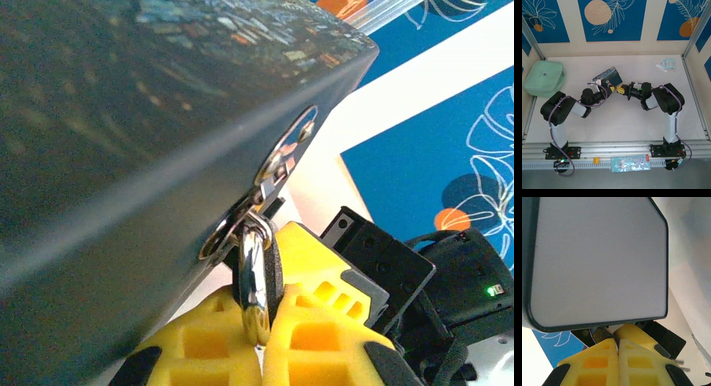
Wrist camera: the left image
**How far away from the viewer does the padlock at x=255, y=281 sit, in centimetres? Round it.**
about 7 centimetres

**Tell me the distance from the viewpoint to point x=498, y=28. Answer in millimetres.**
about 609 millimetres

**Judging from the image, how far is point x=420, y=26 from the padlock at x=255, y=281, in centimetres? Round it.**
about 78 centimetres

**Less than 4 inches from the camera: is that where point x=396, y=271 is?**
no

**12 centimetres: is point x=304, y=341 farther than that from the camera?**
no

